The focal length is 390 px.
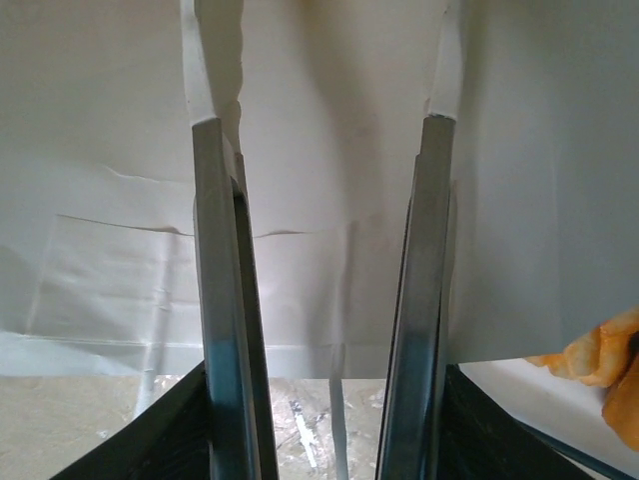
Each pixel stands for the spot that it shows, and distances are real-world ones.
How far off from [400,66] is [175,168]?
0.13 m

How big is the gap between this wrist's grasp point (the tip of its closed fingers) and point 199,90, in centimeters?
7.6

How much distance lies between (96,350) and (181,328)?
0.05 meters

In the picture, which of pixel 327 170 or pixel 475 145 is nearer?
pixel 475 145

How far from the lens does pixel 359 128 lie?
0.652 ft

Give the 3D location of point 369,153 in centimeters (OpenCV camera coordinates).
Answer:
(2.6, -4.3, 19.9)

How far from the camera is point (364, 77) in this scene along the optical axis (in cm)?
19.8

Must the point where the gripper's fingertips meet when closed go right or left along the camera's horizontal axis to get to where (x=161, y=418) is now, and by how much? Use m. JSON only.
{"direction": "left", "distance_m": 0.027}

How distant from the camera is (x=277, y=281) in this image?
0.20m

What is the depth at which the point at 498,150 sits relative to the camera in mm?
177

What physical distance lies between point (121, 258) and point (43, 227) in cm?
4.1

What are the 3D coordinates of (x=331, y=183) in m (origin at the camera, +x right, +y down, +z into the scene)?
(0.006, -0.027, 0.199)

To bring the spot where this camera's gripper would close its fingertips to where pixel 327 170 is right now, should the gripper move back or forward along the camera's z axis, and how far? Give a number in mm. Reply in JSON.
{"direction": "forward", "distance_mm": 103}

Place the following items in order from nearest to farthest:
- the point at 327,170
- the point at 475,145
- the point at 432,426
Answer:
the point at 432,426
the point at 475,145
the point at 327,170

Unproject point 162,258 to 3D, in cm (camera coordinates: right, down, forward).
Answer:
(-8.1, 1.1, 20.0)

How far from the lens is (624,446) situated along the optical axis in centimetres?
20.4

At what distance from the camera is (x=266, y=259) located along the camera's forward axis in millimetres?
199

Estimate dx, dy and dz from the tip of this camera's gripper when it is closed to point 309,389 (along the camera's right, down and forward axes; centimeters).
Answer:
(-0.7, 4.9, 11.4)

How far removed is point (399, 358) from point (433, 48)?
175mm

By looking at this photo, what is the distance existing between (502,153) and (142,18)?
0.19m

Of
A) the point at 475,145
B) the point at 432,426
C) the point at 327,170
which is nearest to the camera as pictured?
the point at 432,426

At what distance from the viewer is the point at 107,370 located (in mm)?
205

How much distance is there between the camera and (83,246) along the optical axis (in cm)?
19.9

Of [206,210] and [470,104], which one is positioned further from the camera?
[470,104]

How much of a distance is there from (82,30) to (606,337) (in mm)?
297

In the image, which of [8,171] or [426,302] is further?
[8,171]

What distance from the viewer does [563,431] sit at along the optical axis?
0.21 m
